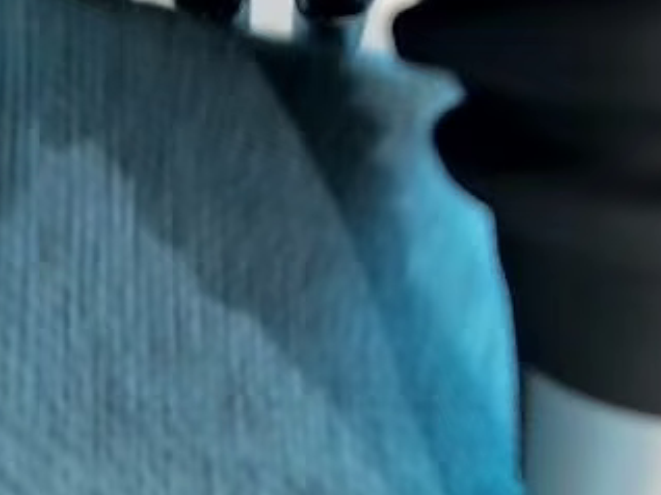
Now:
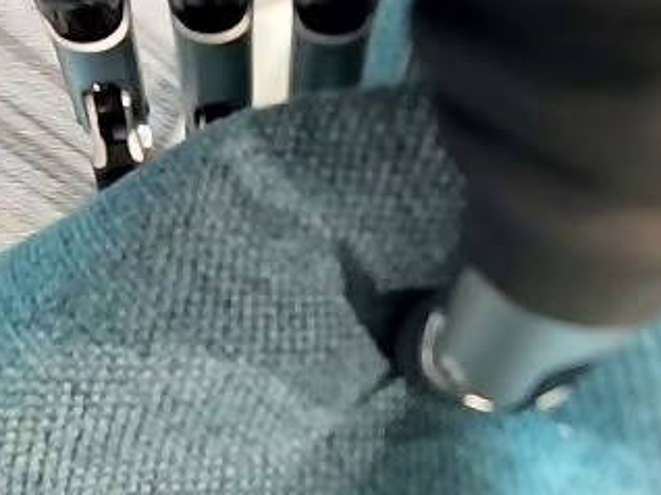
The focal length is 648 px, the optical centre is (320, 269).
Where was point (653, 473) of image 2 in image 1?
out of view
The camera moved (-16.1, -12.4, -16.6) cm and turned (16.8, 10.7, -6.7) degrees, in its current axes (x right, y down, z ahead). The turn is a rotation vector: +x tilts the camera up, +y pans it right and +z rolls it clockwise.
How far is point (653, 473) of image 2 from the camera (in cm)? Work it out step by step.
Match in image 1: out of view, so can't triangulate
Estimated depth ≈ 9.5 cm
